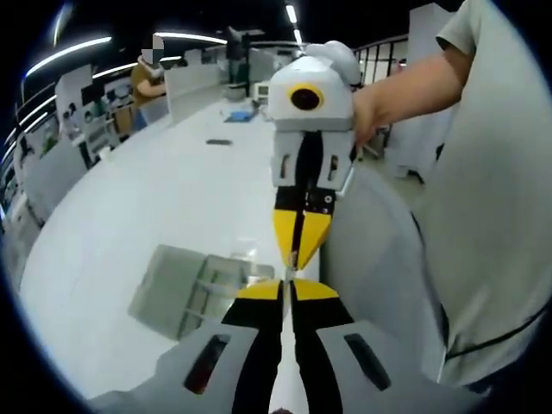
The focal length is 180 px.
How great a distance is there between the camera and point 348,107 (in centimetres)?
13.3

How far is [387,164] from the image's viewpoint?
8.044ft

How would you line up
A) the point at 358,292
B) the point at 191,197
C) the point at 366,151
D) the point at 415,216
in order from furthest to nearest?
1. the point at 366,151
2. the point at 191,197
3. the point at 358,292
4. the point at 415,216

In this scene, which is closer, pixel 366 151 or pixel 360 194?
pixel 360 194

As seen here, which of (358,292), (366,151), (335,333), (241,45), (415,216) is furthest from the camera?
(366,151)

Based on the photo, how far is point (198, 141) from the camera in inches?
28.50

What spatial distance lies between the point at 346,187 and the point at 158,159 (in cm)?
73.8

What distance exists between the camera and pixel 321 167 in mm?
170

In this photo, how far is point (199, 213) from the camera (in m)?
0.41

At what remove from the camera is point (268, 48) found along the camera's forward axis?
3.99 m

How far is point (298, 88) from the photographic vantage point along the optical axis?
11.7 cm

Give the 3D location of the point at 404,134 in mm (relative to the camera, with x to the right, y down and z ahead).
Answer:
(1718, -939, 2101)

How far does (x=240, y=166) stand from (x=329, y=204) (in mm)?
479

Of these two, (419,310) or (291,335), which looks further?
(291,335)

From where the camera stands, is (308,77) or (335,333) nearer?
(335,333)

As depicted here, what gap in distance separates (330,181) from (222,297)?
26.0 cm

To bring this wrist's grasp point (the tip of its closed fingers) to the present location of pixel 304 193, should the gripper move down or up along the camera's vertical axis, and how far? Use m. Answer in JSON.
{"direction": "up", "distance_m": 0.057}

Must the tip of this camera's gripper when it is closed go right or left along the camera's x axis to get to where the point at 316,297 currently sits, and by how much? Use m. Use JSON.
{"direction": "right", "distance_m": 0.019}

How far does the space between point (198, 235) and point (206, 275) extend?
0.12m

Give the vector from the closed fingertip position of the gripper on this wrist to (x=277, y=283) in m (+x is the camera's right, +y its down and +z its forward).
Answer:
(-0.001, -0.003, -0.026)

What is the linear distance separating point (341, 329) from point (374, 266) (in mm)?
232

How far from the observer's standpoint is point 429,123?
5.169 ft

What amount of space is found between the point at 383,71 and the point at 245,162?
4542mm

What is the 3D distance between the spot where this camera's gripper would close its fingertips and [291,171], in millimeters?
87

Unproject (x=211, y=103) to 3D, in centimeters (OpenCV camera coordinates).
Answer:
(-60.7, -80.7, 129.7)

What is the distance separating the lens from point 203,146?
0.69 metres

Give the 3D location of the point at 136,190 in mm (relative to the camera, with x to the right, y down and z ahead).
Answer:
(-486, -34, 458)
